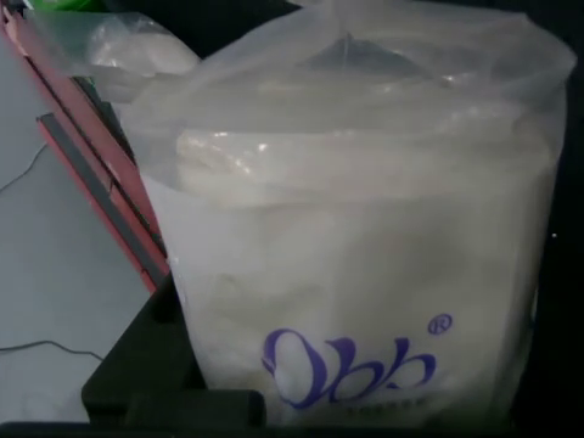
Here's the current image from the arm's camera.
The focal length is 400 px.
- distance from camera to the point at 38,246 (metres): 1.4
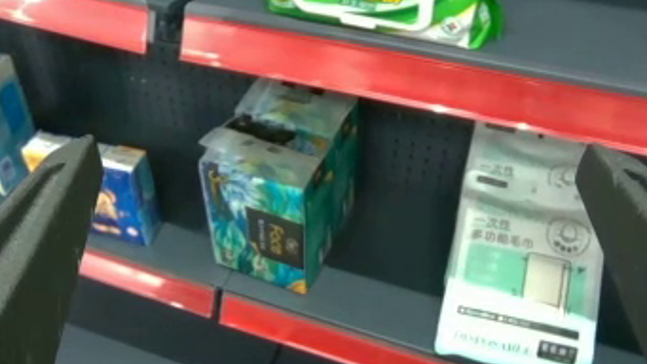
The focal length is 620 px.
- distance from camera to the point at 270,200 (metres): 0.7
